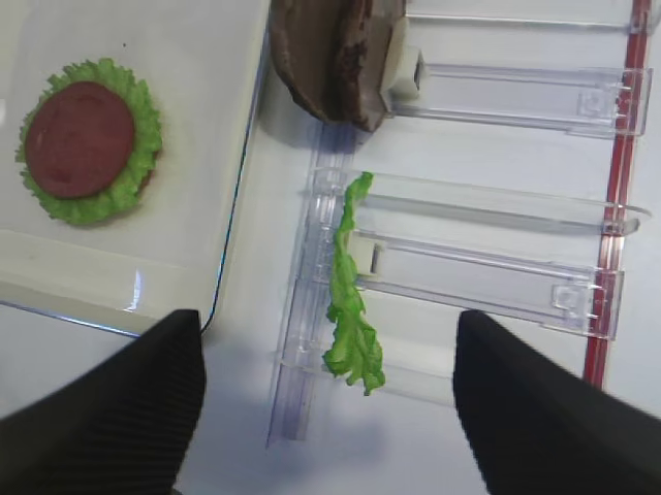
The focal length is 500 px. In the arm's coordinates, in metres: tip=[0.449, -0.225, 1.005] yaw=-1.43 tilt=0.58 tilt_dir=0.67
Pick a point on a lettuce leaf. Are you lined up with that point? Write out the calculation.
Lettuce leaf: at (351, 299)
Going straight down, the gripper lands at: (430, 309)
Error right in the image ≈ -0.020 m
Error up in the image ≈ 0.007 m
Image right, in the arm's axes = (cos(yaw), sin(yaw)) = (cos(-1.43), sin(-1.43)) = (0.140, -0.990)
Image up, in the arm's axes = (-sin(yaw), cos(yaw)) = (0.990, 0.140)
Move = error right * image right + error up * image up = -0.020 * (0.140, -0.990) + 0.007 * (0.990, 0.140) = (0.004, 0.021) m
Target = tip + move = (0.449, -0.225) + (0.004, 0.021) = (0.453, -0.204) m
Length of the move = sqrt(0.004^2 + 0.021^2) = 0.021 m
Lined up (within 0.02 m)? 0.021 >= 0.02, so no
